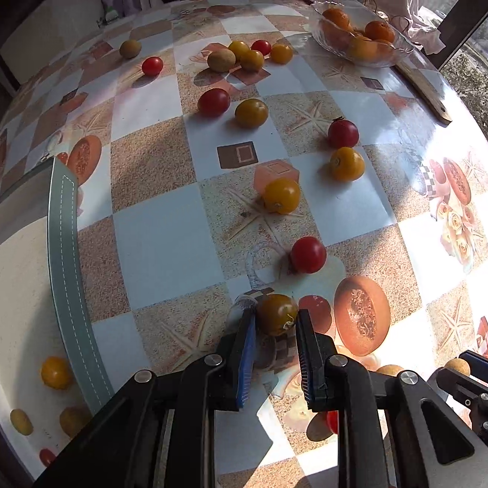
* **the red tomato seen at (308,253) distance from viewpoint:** 12.5 cm
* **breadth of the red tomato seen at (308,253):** 2.0 cm
